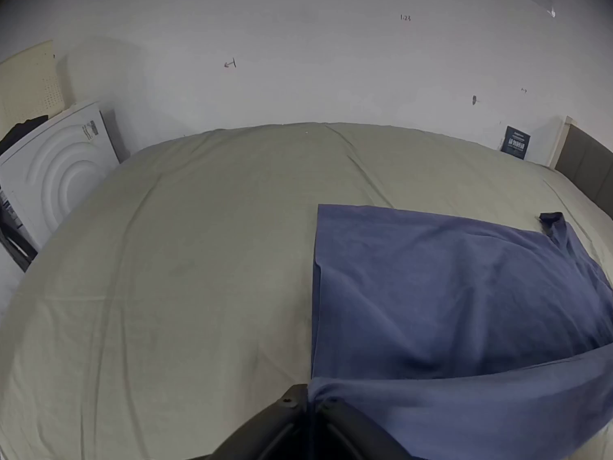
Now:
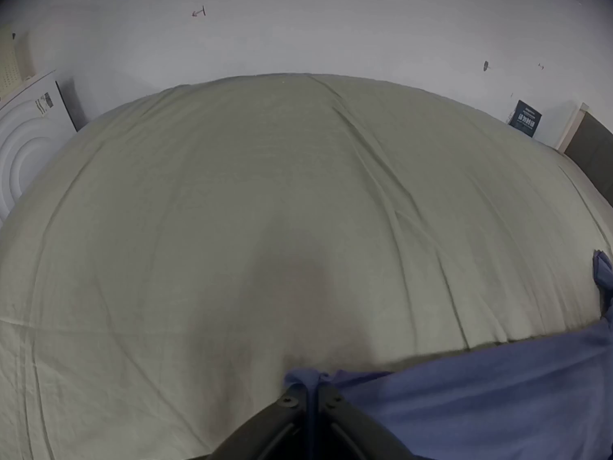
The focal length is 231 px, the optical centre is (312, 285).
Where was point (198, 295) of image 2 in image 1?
[274, 270]
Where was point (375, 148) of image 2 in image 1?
[378, 185]
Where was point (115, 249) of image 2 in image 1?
[205, 246]
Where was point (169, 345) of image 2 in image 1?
[256, 296]
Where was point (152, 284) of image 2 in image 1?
[240, 265]
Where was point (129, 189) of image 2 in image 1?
[204, 210]
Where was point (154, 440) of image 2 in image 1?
[241, 353]
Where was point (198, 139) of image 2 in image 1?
[251, 178]
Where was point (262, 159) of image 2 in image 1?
[303, 195]
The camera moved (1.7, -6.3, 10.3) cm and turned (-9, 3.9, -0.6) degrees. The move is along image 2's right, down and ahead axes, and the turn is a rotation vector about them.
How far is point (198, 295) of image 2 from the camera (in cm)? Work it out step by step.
In image 1: (274, 270)
Lens distortion: too large to triangulate
Estimated depth ≈ 14.1 cm
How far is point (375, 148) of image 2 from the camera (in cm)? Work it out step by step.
In image 1: (378, 185)
Lens distortion: too large to triangulate
Estimated depth ≈ 23.2 cm
